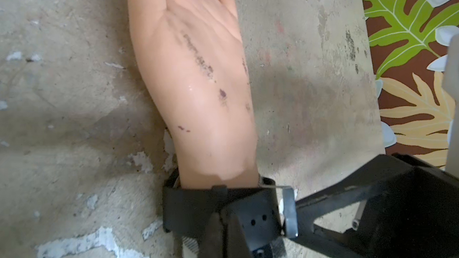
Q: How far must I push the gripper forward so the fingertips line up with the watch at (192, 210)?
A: Roughly 17 millimetres ahead of the tips.
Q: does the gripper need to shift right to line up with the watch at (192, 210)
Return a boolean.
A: False
